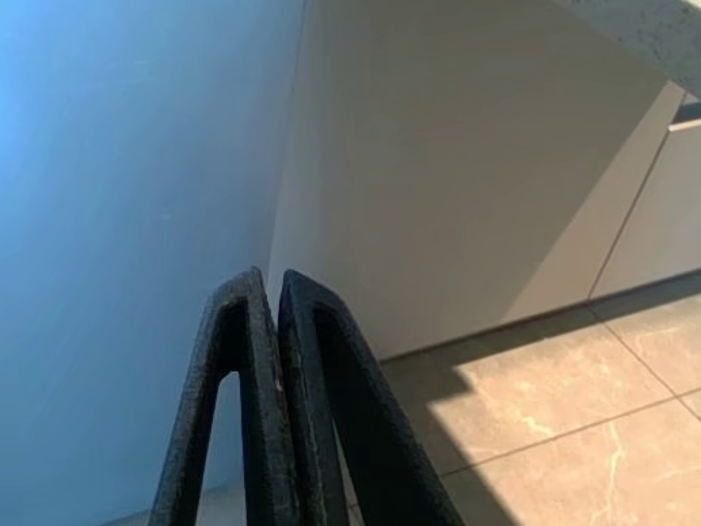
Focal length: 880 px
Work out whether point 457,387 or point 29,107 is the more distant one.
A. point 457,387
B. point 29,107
A
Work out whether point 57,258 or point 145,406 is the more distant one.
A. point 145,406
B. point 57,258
A
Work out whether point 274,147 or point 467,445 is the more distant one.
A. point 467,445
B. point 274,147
A
